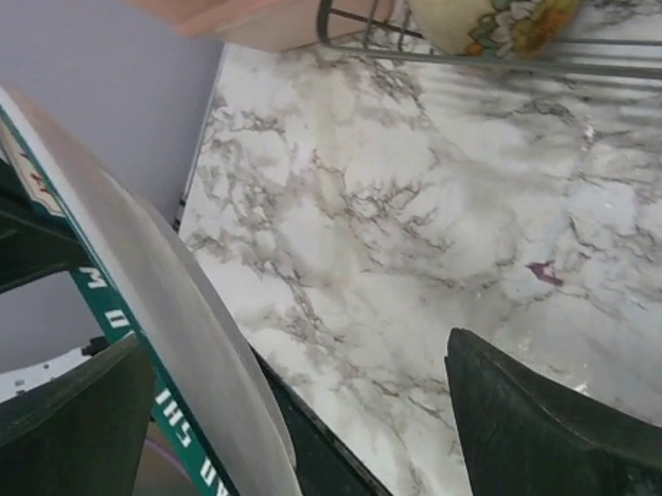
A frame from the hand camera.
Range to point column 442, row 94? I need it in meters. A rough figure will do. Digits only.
0.44
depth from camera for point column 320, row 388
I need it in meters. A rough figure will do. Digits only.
0.52
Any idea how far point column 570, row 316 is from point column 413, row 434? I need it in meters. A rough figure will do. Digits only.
0.15
